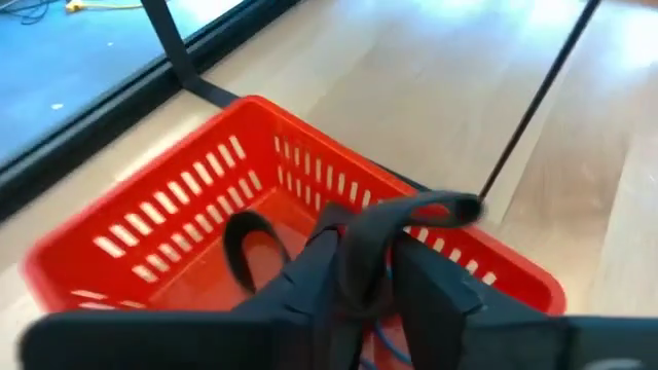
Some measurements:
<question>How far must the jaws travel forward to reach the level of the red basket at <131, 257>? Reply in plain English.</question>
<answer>The fingertips would draw even with the red basket at <131, 257> after a forward move of 3.1 cm.</answer>
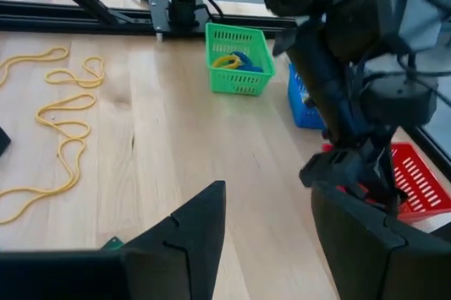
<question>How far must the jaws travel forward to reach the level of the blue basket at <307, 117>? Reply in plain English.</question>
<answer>The fingertips would draw even with the blue basket at <307, 117> after a forward move of 33.9 cm.</answer>
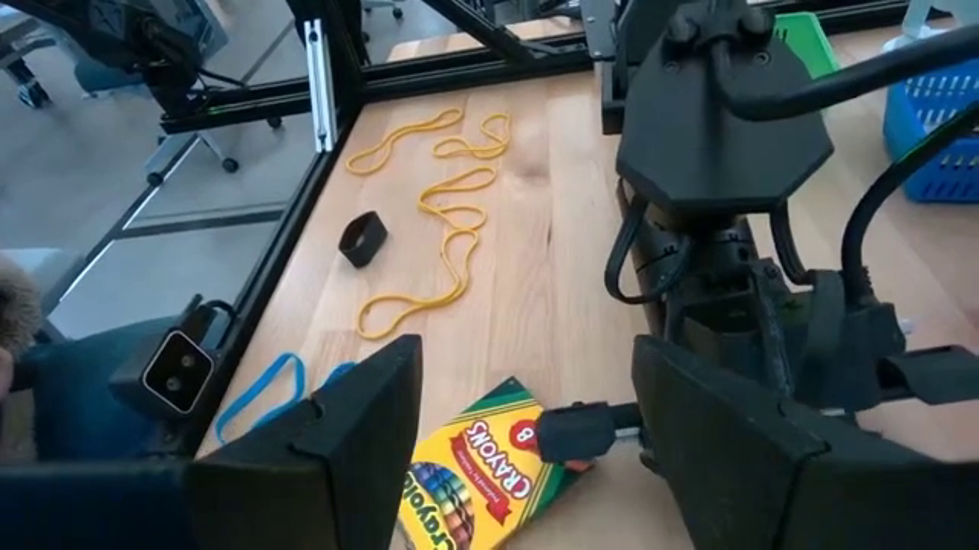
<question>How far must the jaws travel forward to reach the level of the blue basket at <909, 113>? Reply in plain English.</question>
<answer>The fingertips would draw even with the blue basket at <909, 113> after a forward move of 26.7 cm.</answer>
